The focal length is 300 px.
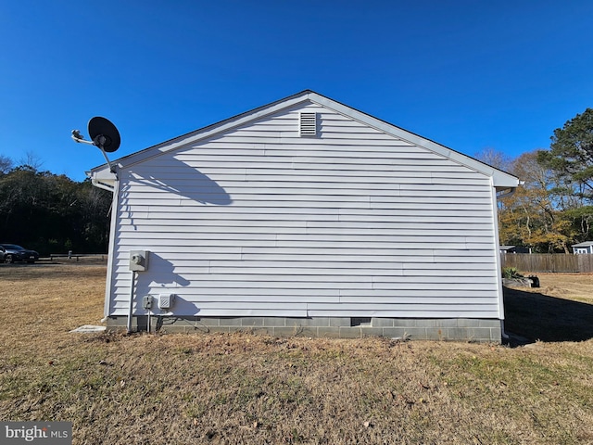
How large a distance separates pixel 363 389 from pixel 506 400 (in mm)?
1511

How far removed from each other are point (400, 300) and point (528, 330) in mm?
3167

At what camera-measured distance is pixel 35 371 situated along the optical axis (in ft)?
12.0

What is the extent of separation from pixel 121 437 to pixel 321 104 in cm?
544

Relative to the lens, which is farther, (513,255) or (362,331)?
(513,255)

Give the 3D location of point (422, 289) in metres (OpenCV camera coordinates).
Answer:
(2.17, 1.16, 5.22)

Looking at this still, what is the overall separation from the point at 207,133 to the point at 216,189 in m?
1.05

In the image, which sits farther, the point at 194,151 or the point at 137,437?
the point at 194,151

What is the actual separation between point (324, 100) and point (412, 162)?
199 cm

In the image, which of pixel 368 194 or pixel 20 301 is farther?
pixel 20 301

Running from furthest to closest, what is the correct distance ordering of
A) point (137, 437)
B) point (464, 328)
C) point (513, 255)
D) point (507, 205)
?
point (507, 205) → point (513, 255) → point (464, 328) → point (137, 437)

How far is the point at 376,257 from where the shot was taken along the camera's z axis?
17.3 ft

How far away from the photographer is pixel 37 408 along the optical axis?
2.91 metres

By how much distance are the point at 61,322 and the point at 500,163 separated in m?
35.3

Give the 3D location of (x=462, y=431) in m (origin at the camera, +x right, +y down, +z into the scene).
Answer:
(1.49, 1.88, 2.72)

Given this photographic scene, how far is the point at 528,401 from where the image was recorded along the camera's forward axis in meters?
3.24

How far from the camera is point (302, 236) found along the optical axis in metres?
5.34

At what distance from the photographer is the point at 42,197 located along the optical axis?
33.4 metres

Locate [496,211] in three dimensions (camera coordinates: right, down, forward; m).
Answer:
(3.46, -0.18, 5.24)

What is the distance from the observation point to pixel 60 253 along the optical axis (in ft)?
107

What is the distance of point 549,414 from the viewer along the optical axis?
300 centimetres

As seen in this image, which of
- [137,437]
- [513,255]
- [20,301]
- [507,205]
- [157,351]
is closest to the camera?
[137,437]

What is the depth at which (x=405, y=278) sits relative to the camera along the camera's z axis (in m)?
5.25
